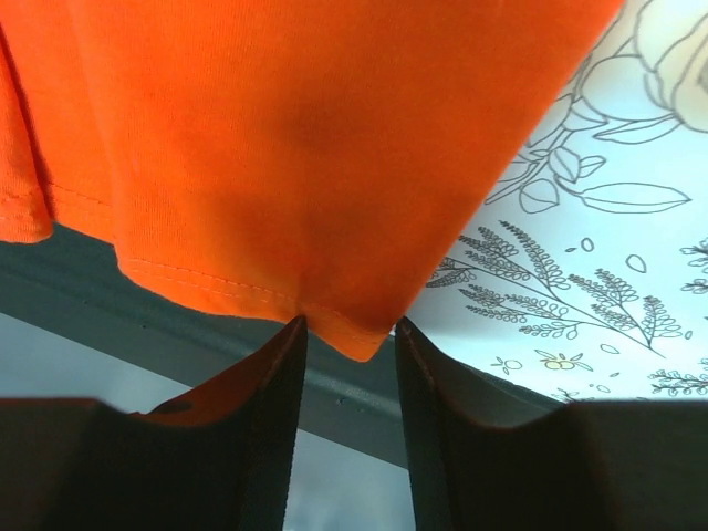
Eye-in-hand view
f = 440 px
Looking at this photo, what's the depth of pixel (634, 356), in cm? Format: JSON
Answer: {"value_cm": 13.0}
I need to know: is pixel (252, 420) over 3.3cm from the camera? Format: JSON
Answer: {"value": true}
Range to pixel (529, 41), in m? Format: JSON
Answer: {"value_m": 0.072}
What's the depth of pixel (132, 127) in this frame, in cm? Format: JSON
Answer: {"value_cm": 10.1}
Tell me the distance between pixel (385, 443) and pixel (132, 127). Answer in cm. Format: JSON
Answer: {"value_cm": 19.4}
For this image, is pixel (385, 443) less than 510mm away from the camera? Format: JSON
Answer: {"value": true}
